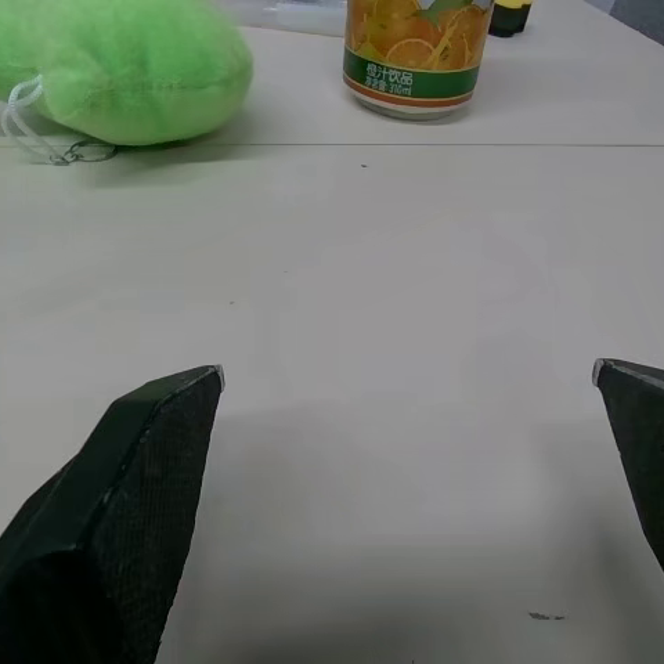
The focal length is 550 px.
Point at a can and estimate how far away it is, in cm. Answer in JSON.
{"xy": [411, 58], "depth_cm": 25.4}
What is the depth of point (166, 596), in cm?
7.4
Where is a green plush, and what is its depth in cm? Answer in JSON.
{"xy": [137, 72], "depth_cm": 19.1}
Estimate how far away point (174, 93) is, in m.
0.199
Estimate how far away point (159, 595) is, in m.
0.071
